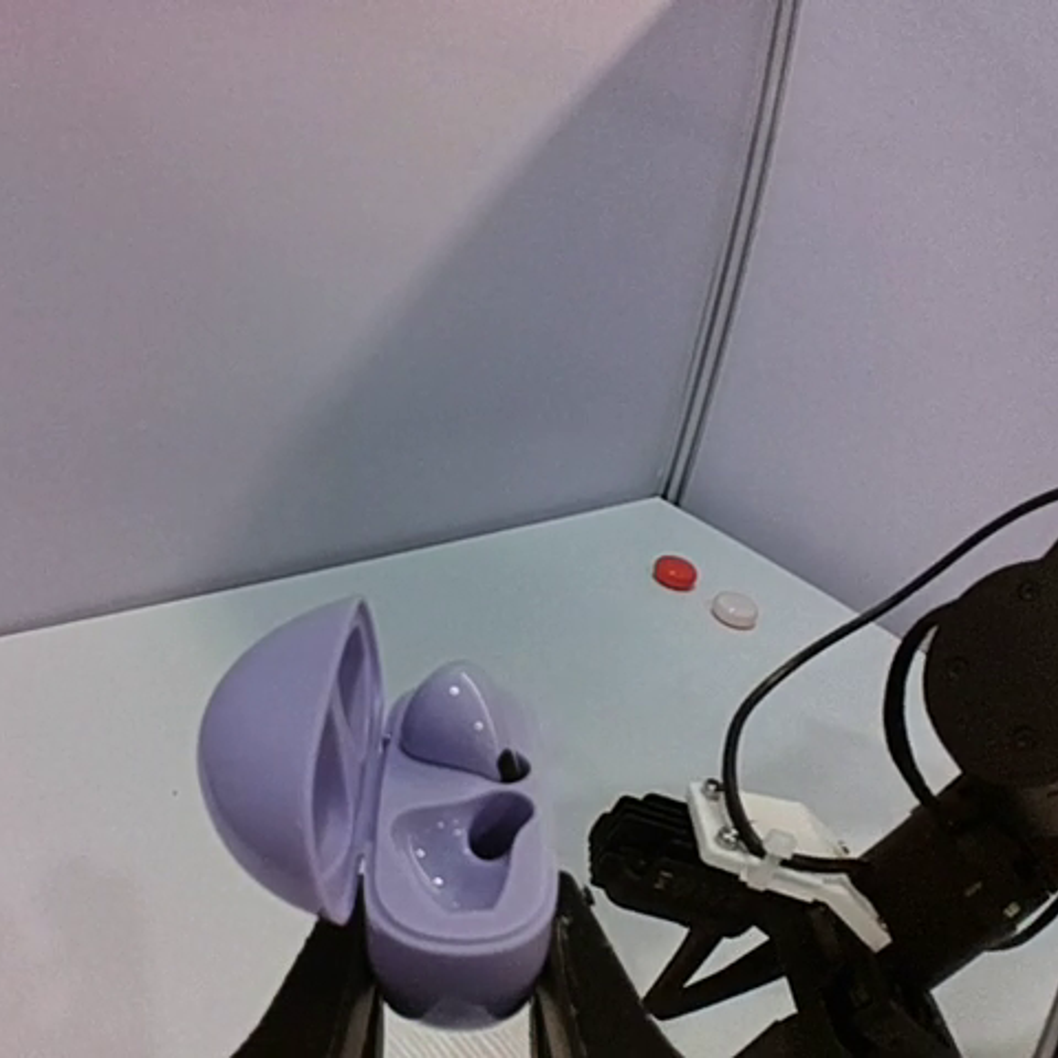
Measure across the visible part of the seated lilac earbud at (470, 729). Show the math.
True size ≈ 1.2 cm
Edges: (460, 767), (485, 675)
Size in the image = √((485 - 460)² + (767 - 675)²) = 95 px
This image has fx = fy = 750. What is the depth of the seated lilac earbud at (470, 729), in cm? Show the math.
Depth = focal length · true size / size in the image = 750 · 1.2 / 95 = 9.5 cm
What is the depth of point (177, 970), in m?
0.320
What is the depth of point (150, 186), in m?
0.455
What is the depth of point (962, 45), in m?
0.603
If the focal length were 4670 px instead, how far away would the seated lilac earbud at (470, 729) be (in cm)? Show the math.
Depth = focal length · true size / size in the image = 4670 · 1.2 / 95 = 59.0 cm
